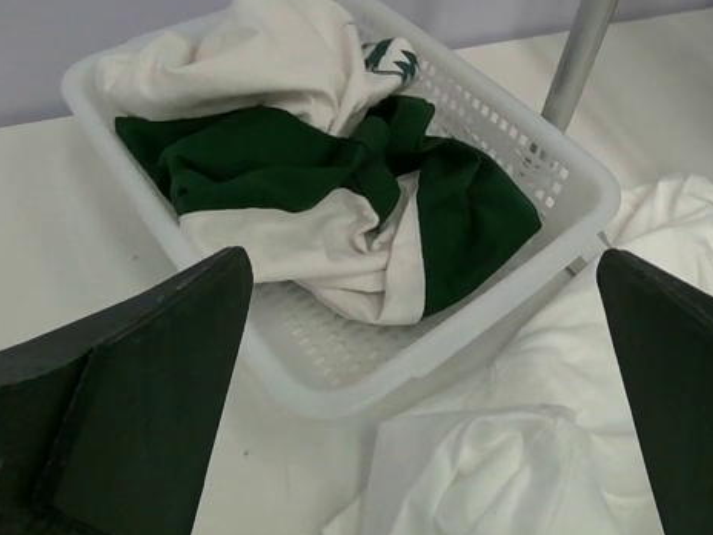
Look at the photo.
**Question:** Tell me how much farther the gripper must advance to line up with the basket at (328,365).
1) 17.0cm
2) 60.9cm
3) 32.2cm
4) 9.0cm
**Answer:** 4

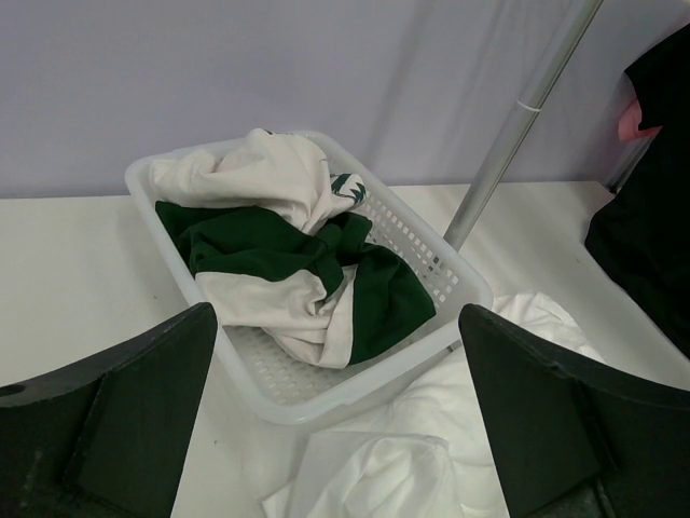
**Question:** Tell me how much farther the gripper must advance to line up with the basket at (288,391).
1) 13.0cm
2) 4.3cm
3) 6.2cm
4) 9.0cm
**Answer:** 4

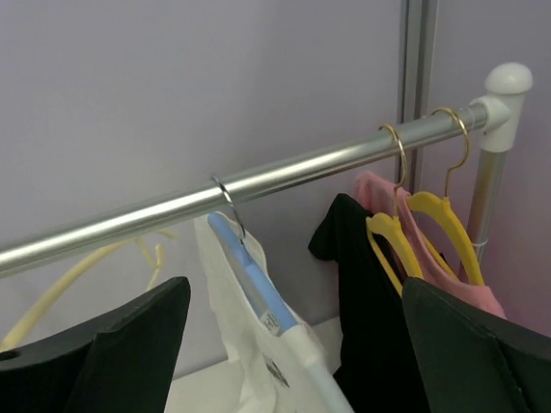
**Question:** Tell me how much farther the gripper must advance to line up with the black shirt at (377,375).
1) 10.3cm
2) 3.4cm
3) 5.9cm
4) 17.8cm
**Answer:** 1

